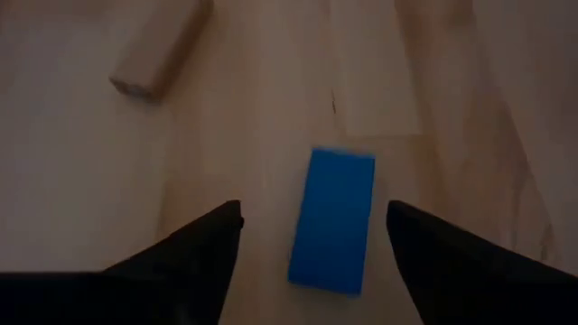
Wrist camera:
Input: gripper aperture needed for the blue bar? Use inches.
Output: 1in
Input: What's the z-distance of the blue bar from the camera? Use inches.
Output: 5in
